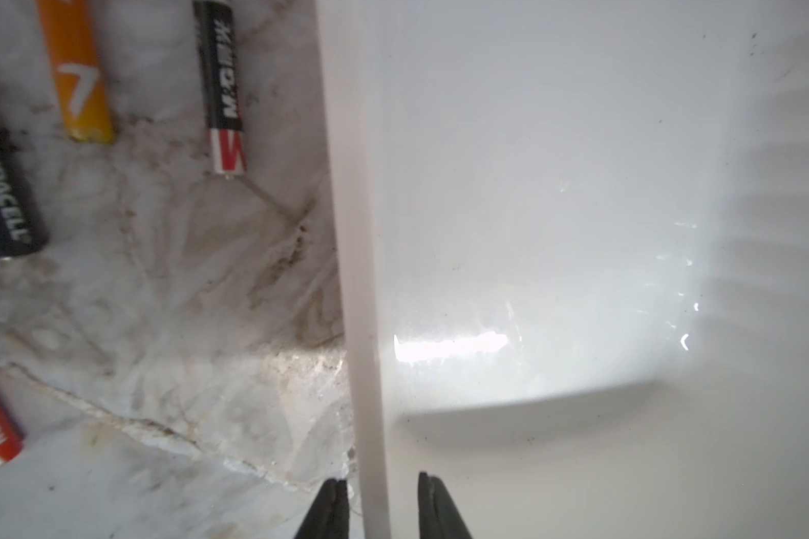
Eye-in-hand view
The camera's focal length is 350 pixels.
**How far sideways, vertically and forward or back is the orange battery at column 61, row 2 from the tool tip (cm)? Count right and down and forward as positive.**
(-7.7, -11.0, 4.2)

